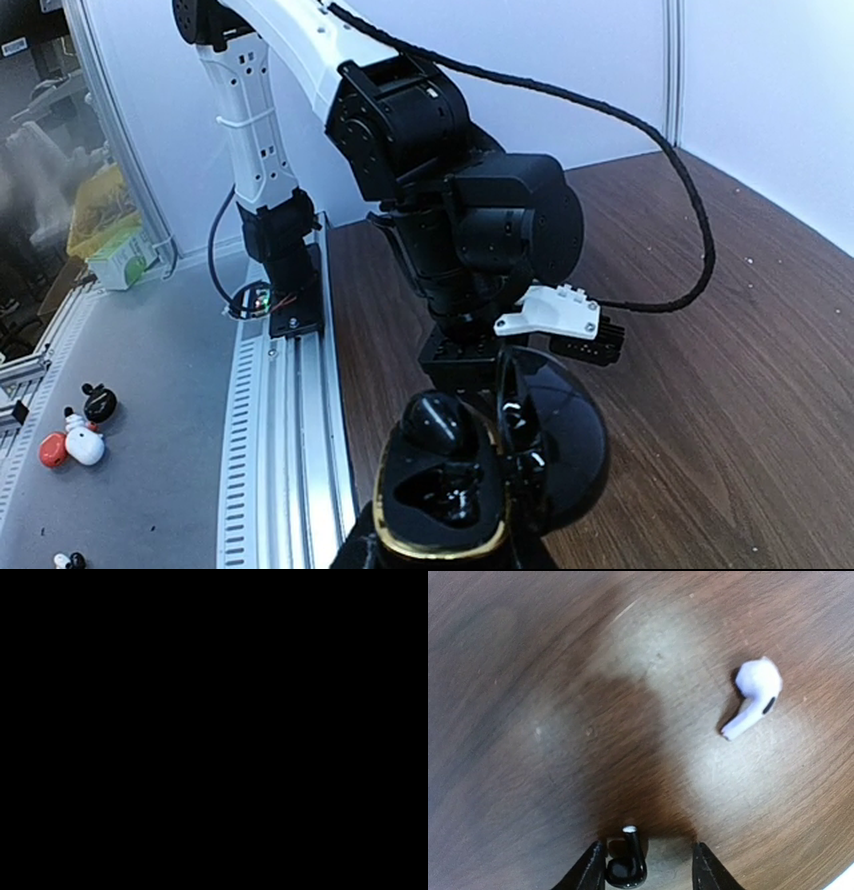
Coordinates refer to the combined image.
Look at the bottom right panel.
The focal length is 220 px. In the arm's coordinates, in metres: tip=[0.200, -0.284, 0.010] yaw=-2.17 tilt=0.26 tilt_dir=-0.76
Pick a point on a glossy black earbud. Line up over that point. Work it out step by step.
Glossy black earbud: at (626, 864)
Where the gripper would land: (648, 853)
Error right in the picture ~ -0.010 m
Error up in the picture ~ -0.002 m
Picture right, in the arm's axes = (cos(yaw), sin(yaw)) = (cos(-2.17), sin(-2.17)) = (-0.564, -0.826)
Picture up, in the arm's axes = (-sin(yaw), cos(yaw)) = (0.826, -0.564)
Move = error right * picture right + error up * picture up = -0.010 * (-0.564, -0.826) + (-0.002) * (0.826, -0.564) = (0.004, 0.009) m
Target = tip + move = (0.200, -0.284) + (0.004, 0.009) = (0.204, -0.275) m
Length of the move = sqrt(0.004**2 + 0.009**2) = 0.010 m
Lined up already (within 0.02 m)? 0.010 < 0.02, so yes
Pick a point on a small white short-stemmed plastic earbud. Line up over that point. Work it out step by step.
Small white short-stemmed plastic earbud: at (752, 697)
Where the gripper would land: (648, 853)
Error right in the picture ~ 0.038 m
Error up in the picture ~ 0.069 m
Picture right, in the arm's axes = (cos(yaw), sin(yaw)) = (cos(-2.17), sin(-2.17)) = (-0.564, -0.826)
Picture up, in the arm's axes = (-sin(yaw), cos(yaw)) = (0.826, -0.564)
Move = error right * picture right + error up * picture up = 0.038 * (-0.564, -0.826) + 0.069 * (0.826, -0.564) = (0.036, -0.070) m
Target = tip + move = (0.200, -0.284) + (0.036, -0.070) = (0.236, -0.354) m
Length of the move = sqrt(0.036**2 + (-0.070)**2) = 0.079 m
Lined up already (within 0.02 m)? 0.079 >= 0.02, so no
